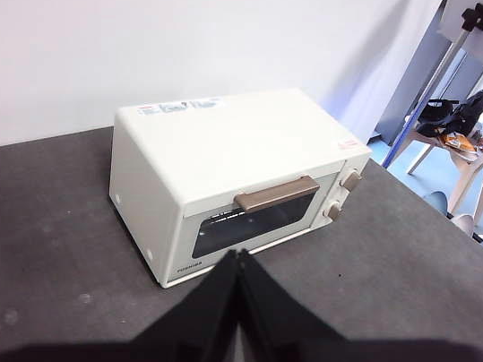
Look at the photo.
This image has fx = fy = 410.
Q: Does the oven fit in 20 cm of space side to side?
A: no
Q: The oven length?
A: 39.5 cm
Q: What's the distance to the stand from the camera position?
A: 119.7 cm
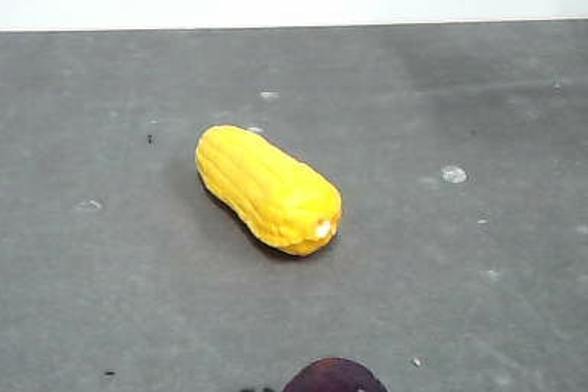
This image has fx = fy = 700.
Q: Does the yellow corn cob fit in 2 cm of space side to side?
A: no
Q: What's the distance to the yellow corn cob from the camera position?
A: 36.4 cm
